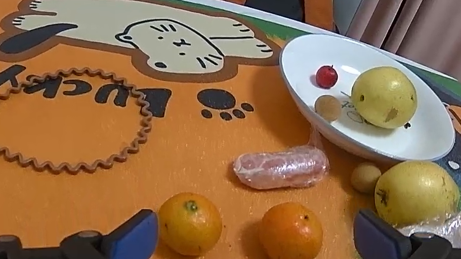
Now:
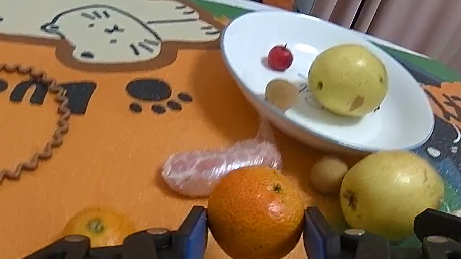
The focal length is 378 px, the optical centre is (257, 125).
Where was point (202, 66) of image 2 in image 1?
[260, 80]
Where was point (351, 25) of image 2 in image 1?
[383, 42]
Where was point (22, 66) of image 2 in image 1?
[103, 71]
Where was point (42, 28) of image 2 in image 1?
[116, 37]
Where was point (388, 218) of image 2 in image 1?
[412, 214]
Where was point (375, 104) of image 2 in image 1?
[406, 118]
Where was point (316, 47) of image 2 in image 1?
[358, 68]
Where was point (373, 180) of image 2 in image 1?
[401, 182]
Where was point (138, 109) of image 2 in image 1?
[209, 114]
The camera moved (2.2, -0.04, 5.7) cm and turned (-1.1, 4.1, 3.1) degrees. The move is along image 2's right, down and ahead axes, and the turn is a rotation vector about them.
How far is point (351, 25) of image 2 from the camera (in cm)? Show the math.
In image 1: (383, 42)
Lens distortion: too large to triangulate
Estimated depth ≈ 171.3 cm
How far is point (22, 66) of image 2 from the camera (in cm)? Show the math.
In image 1: (103, 71)
Lens distortion: too large to triangulate
Estimated depth ≈ 26.0 cm
